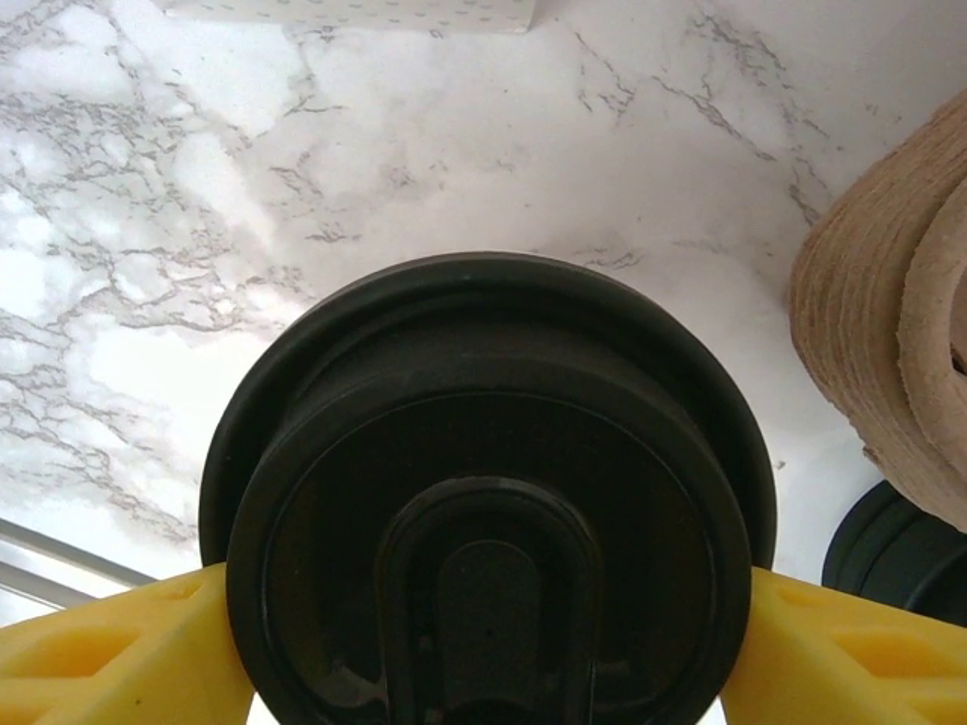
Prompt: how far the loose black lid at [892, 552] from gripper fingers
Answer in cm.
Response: 16.3 cm

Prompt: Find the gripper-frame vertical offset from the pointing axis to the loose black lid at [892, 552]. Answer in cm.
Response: down by 6.3 cm

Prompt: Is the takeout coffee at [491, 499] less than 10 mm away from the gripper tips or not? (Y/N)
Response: N

